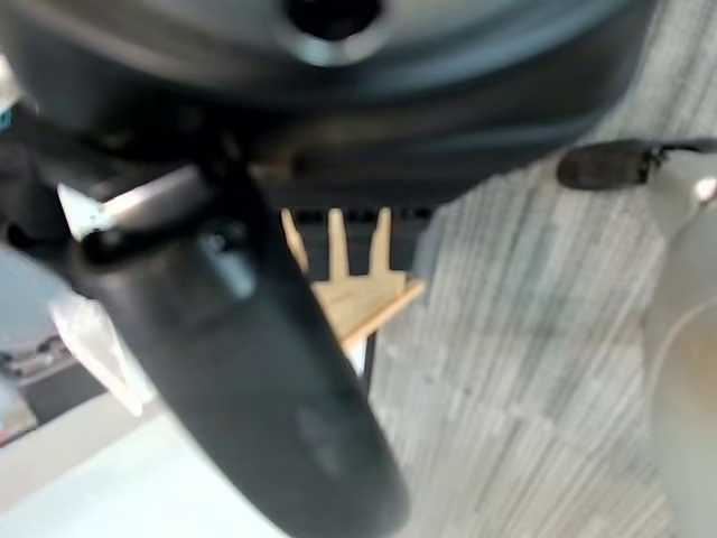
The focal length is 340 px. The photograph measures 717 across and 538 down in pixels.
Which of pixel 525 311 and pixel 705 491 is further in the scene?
pixel 525 311

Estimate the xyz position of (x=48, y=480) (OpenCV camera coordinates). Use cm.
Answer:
(-36.1, 23.5, 39.2)

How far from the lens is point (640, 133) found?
1.727 ft

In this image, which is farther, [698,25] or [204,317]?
[698,25]

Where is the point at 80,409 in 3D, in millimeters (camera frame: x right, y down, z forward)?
(-395, 185, 484)

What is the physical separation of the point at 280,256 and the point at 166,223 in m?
0.022

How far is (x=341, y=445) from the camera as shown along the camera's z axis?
8.2 centimetres

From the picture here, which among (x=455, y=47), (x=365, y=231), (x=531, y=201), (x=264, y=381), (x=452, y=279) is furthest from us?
(x=452, y=279)

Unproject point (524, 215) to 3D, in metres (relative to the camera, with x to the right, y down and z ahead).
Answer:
(0.331, -0.127, 0.665)

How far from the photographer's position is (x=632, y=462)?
0.716m

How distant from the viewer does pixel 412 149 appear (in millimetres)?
60

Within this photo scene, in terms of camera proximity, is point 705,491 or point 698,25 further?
point 698,25

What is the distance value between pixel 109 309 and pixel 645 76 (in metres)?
0.715

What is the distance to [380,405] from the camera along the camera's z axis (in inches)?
42.56

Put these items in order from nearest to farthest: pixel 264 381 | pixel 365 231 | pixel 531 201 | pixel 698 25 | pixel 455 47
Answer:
pixel 455 47
pixel 264 381
pixel 365 231
pixel 698 25
pixel 531 201

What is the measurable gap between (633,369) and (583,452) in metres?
0.256

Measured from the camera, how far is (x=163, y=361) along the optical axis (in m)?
0.065

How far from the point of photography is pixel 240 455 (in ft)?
0.249

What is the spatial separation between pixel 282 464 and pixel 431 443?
3.690 feet

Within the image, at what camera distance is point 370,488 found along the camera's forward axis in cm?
8.8

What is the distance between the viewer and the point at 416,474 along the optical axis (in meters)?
1.173

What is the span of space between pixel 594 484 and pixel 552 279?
1.696 ft

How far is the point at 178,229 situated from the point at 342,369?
4.7 centimetres
